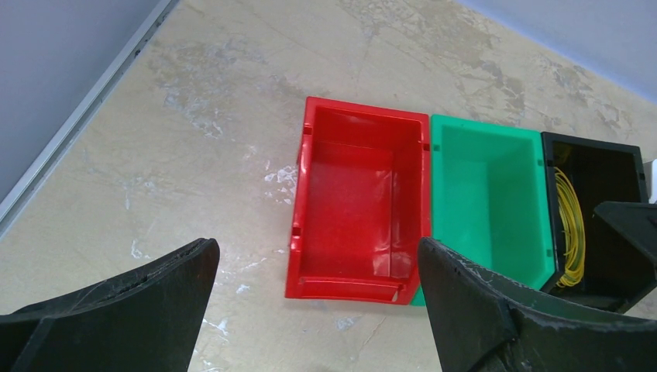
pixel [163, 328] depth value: 10cm
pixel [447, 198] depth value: 38cm
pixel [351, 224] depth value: 36cm
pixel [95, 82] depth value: 37cm
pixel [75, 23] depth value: 33cm
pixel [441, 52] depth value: 44cm
